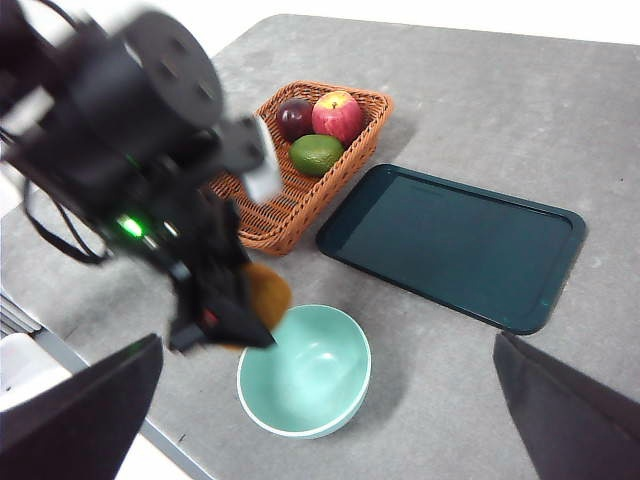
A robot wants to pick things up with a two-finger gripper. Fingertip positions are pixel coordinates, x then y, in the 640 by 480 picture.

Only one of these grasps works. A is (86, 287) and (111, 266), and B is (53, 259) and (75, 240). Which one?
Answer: B

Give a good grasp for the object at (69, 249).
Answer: [[60, 261], [79, 245]]

